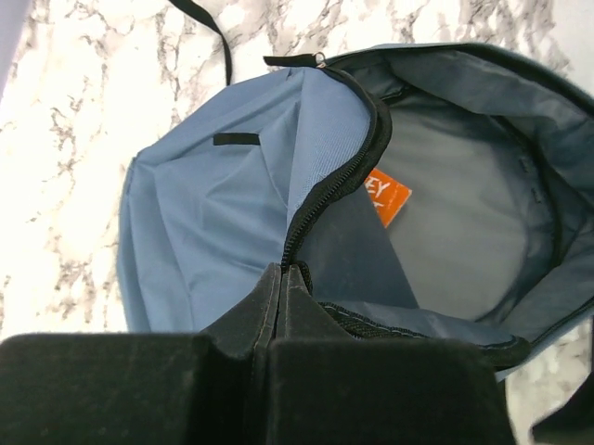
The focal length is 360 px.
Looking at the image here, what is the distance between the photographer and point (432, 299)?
347 millimetres

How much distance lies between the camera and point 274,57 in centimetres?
42.1

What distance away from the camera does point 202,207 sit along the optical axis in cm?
30.8

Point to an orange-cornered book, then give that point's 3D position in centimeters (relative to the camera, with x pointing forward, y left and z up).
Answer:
(390, 197), at (33.6, -8.4, 2.8)

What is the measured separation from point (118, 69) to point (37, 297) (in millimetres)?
292

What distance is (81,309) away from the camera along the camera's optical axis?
40.6 cm

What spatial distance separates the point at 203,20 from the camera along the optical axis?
1.468ft

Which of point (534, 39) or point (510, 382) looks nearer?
point (510, 382)

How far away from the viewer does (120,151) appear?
434 millimetres

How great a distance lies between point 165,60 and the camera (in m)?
0.447

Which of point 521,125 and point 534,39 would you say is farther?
point 534,39

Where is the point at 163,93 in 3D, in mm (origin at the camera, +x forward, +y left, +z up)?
(440, 165, 163)

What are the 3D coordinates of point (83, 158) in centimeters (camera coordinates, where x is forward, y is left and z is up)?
(43.8, 26.3, 8.3)

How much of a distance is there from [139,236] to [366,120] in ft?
0.749

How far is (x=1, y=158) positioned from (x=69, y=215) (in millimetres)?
126

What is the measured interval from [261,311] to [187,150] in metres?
0.268

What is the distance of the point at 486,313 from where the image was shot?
33.8 cm

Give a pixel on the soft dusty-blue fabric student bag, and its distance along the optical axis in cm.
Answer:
(214,205), 30.4 cm
